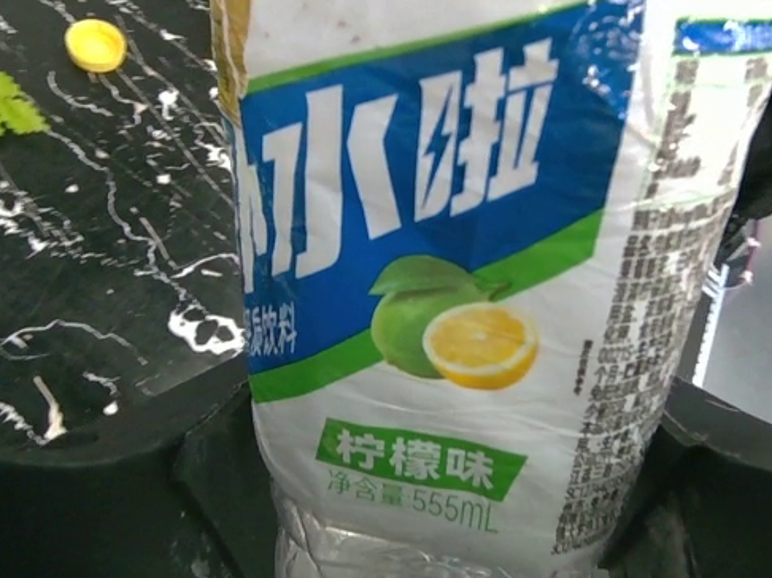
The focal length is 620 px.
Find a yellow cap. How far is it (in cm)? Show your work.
Location: (94, 43)
Opposite edges: (95, 19), (95, 72)
Size in the image = 72 - 19 = 53 px
Physical size ~ 3.3 cm
Distance = focal length * physical size / size in the image = 620 * 3.3 / 53 = 38.6 cm
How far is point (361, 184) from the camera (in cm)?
6.2
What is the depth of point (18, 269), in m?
0.33
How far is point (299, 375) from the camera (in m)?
0.07
